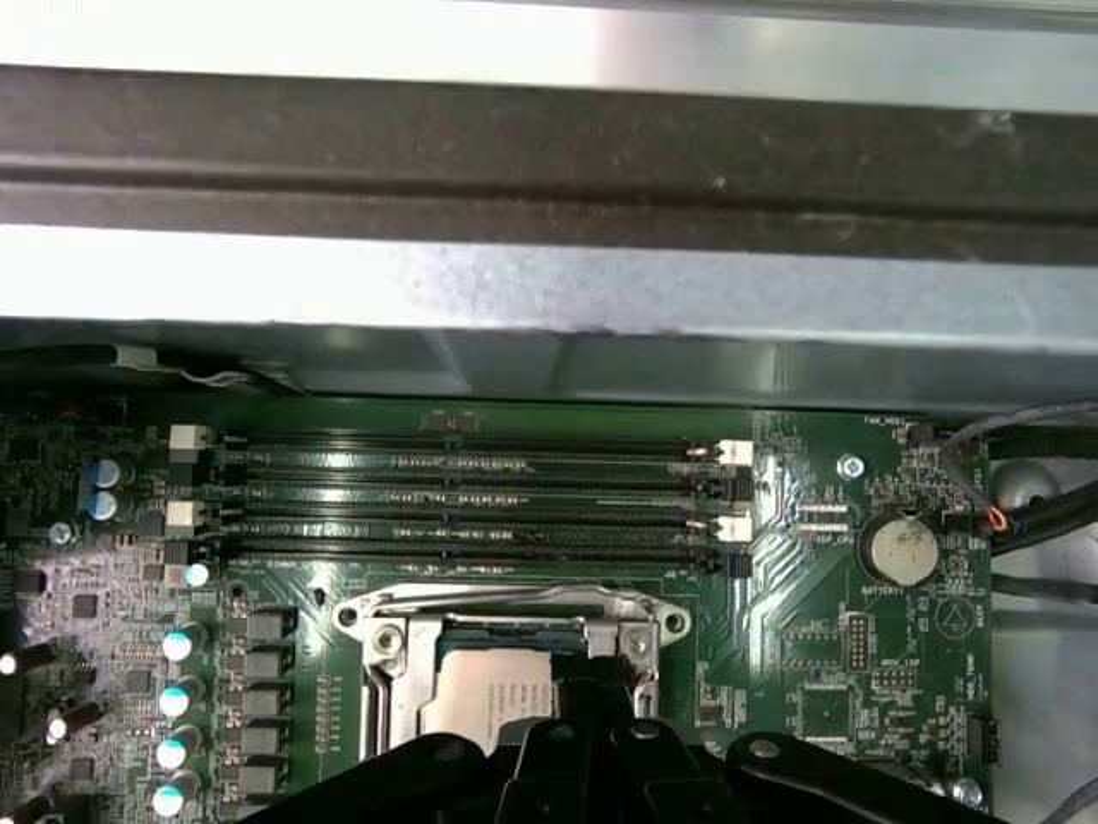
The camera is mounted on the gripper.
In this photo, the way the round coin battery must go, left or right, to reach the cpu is left.
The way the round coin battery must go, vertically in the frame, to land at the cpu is down.
